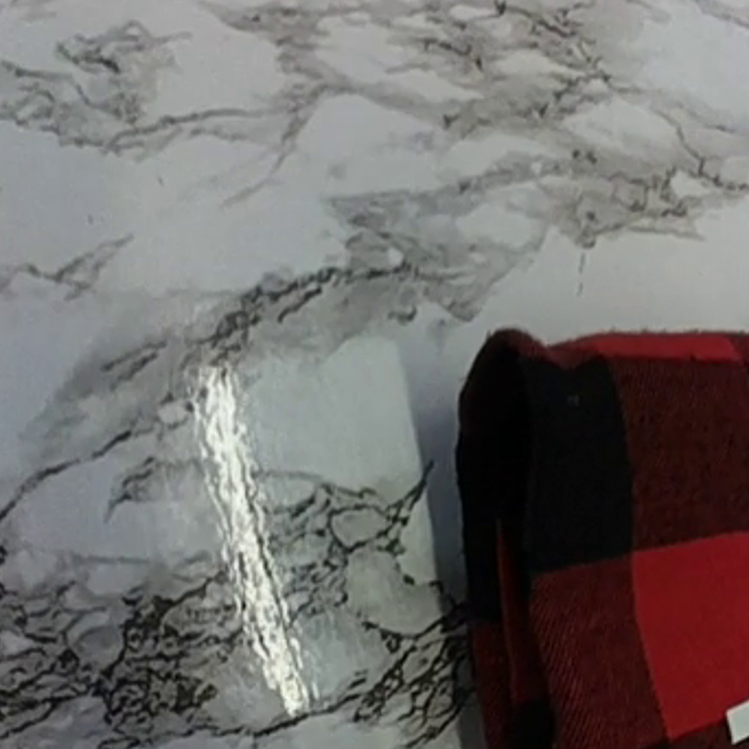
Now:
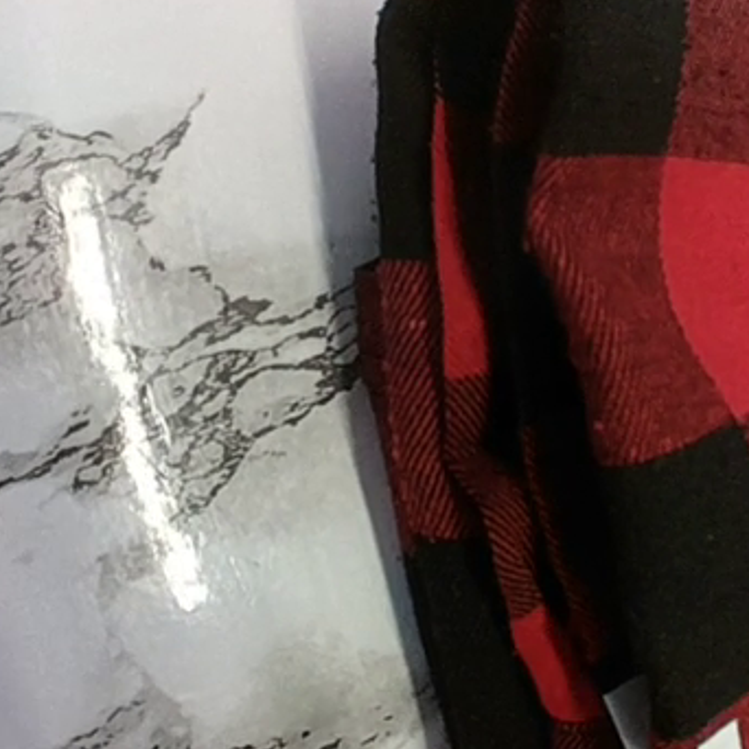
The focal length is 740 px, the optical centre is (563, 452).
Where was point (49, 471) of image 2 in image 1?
[338, 709]
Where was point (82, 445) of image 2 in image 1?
[361, 693]
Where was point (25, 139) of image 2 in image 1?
[317, 492]
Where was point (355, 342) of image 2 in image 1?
hidden
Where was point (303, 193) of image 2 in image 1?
hidden
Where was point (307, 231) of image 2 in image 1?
hidden
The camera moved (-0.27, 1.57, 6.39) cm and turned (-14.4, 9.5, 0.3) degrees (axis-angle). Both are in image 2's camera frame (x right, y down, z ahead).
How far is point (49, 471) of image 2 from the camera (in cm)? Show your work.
In image 1: (338, 709)
Lens distortion: too large to triangulate
Estimated depth: about 8.5 cm
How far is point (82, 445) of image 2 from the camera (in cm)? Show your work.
In image 1: (361, 693)
Lens distortion: too large to triangulate
Estimated depth: about 8.8 cm
